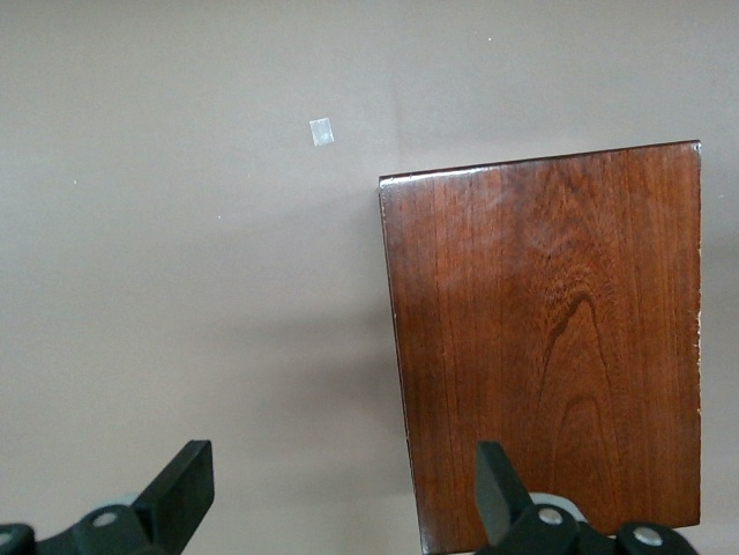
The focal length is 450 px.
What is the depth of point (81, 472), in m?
0.61
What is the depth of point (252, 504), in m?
0.62
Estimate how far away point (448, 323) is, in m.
0.37
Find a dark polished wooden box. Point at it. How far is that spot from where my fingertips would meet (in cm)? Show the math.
Where the fingertips would meet: pixel (345, 451), depth ≈ 16.4 cm
Dark polished wooden box: pixel (555, 337), depth ≈ 37.5 cm
Ahead = object depth − fingertip depth = 37.5 − 16.4 = 21.1 cm
Right of the fingertips ≈ 16.4 cm
Down from the fingertips ≈ -1.6 cm
Total distance = √(ahead² + right² + down²) = √(21.1² + 16.4² + (-1.6)²) = 26.8 cm
